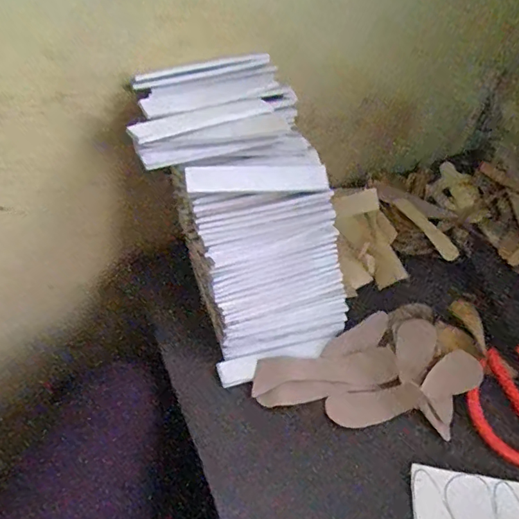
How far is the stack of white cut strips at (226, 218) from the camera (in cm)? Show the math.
Edge pixels: (193, 63), (304, 356)
Actual size ≈ 24.4 cm
Size in the image = sqrt((304 - 193)^2 + (356 - 63)^2) = 313 px
Focal length ≈ 480 px
Distance = focal length * actual size / size in the image = 480 * 24.4 / 313 = 37.4 cm
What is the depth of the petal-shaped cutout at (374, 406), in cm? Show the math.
Edge pixels: (327, 415), (424, 399)
Actual size ≈ 7.8 cm
Size in the image = sqrt((424 - 327)^2 + (415 - 399)^2) = 98 px
Distance = focal length * actual size / size in the image = 480 * 7.8 / 98 = 38.2 cm
